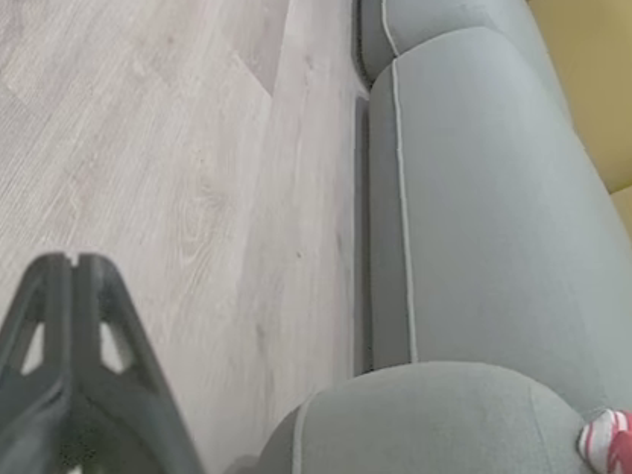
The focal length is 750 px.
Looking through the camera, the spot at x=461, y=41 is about 183.7 centimetres away.
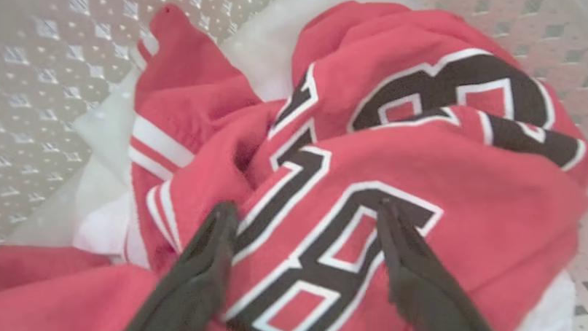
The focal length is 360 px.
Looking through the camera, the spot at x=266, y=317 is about 9.5 centimetres away.
